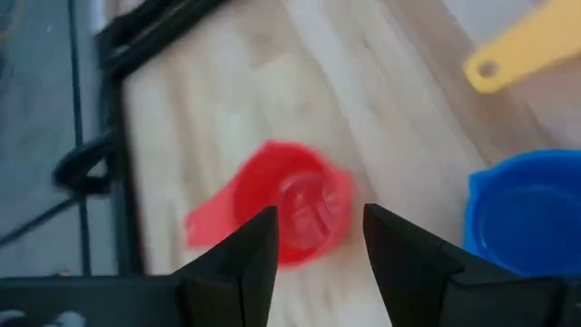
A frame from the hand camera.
lateral gap to the red cup @ (290, 211): left 1.2 centimeters
gripper advance to level with the red cup @ (290, 211): 11.1 centimeters
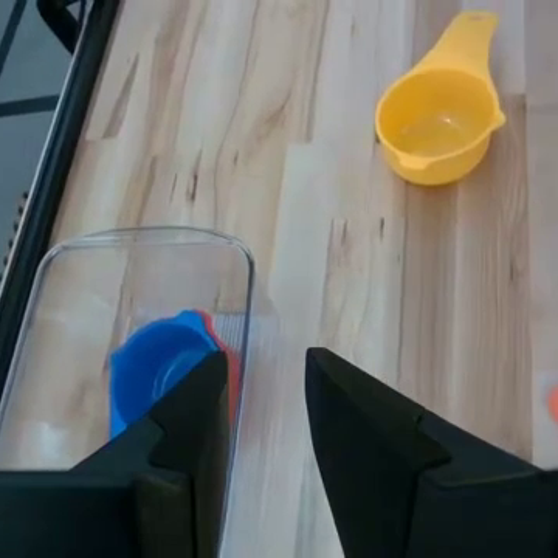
lateral gap to the blue cup @ (157, 365): left 5.4 centimeters
gripper advance to level with the yellow cup @ (433, 127): 29.4 centimeters
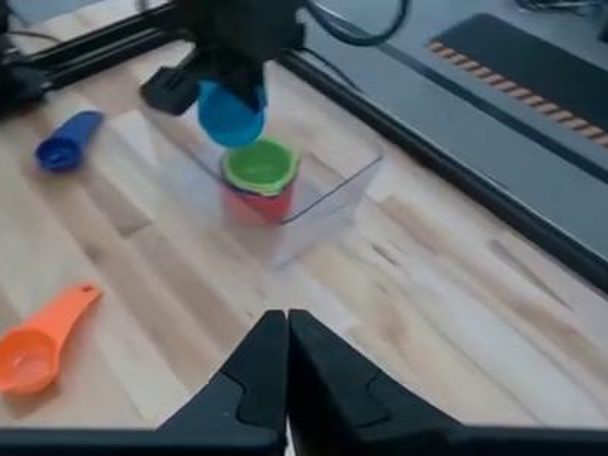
lateral gap to the light blue cup @ (230, 111): left 1.9 centimeters
gripper advance to level with the green cup @ (260, 165): 42.9 centimeters
